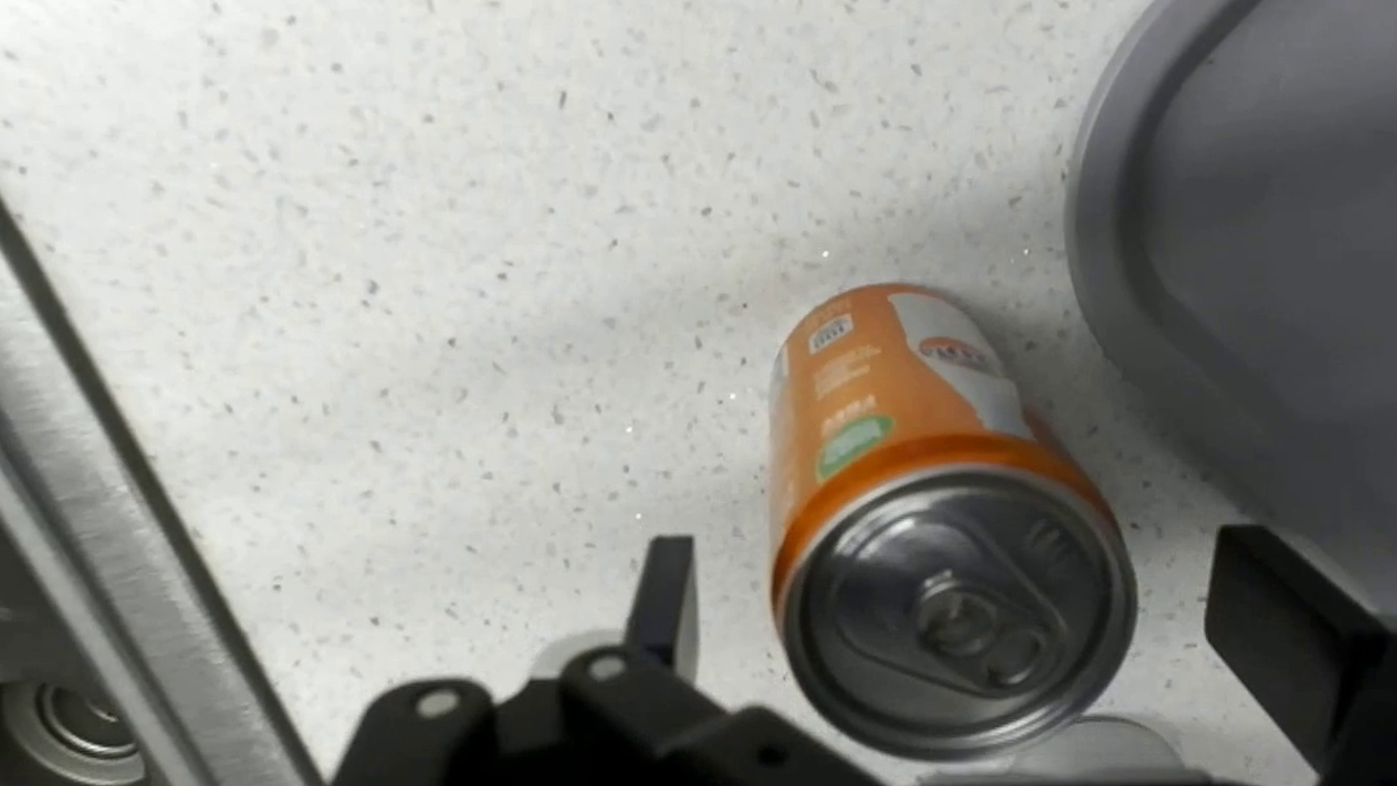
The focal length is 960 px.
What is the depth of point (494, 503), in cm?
25.2
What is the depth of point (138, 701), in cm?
28.0
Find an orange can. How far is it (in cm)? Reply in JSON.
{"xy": [954, 607], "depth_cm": 14.2}
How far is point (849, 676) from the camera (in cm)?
14.9
